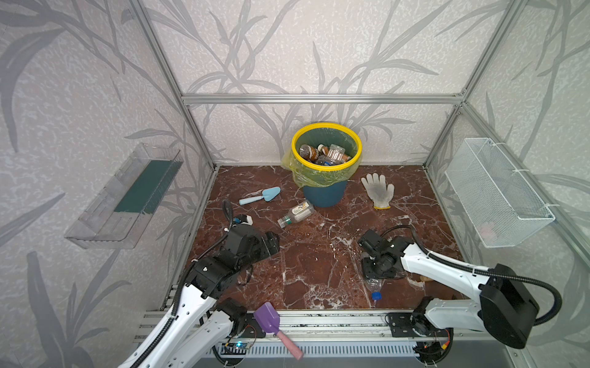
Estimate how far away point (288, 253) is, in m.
0.922
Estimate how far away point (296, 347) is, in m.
0.709
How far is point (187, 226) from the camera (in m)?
1.054
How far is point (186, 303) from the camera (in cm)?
45.0
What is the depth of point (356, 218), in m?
1.027
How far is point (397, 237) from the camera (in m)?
0.634
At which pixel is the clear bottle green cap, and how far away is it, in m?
(296, 212), 0.984 m
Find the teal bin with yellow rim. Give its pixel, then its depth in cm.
(325, 197), 110.5 cm
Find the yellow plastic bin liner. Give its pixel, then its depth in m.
(304, 176), 0.880 m
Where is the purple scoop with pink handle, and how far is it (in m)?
(265, 315), 0.758 m
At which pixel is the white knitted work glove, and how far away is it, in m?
(381, 193), 1.105 m
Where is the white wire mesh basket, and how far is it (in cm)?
(499, 216), 78.5 cm
